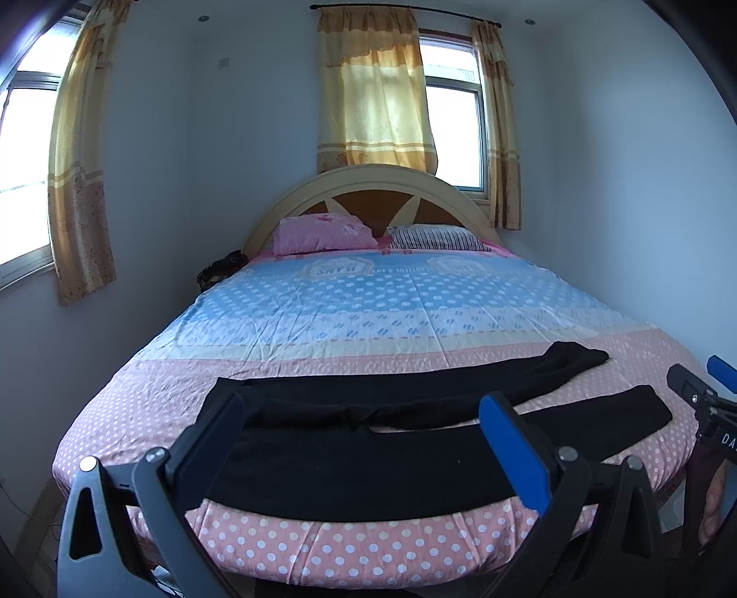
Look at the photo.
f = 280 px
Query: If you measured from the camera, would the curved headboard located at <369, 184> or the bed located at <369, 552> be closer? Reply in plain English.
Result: The bed, it seems.
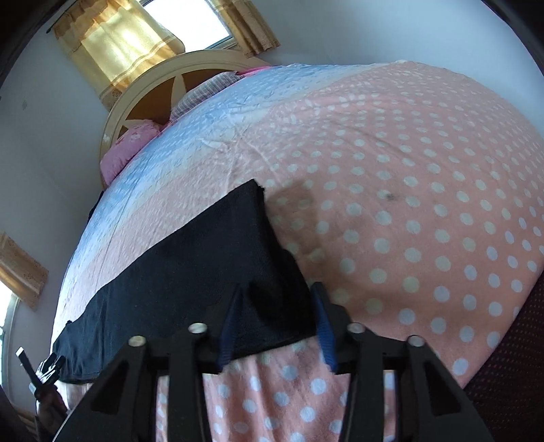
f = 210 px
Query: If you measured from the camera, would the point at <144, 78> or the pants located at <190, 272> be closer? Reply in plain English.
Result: The pants located at <190, 272>, it seems.
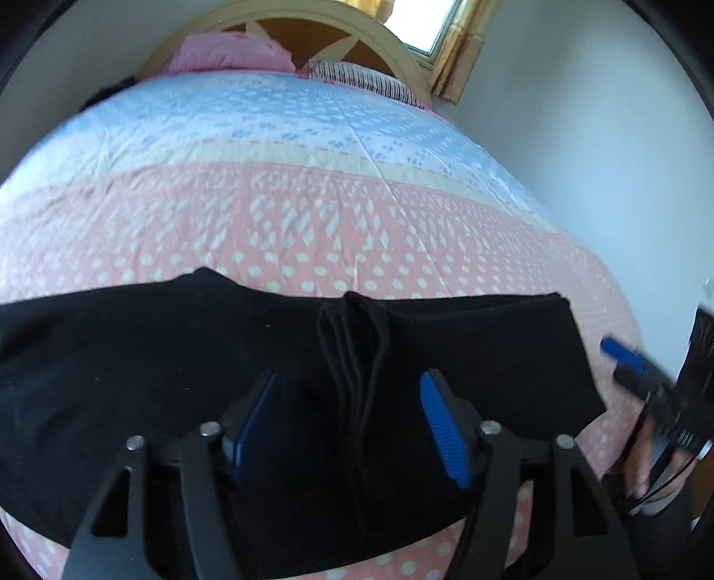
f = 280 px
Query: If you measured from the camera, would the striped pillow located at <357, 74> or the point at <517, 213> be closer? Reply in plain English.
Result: The point at <517, 213>, it seems.
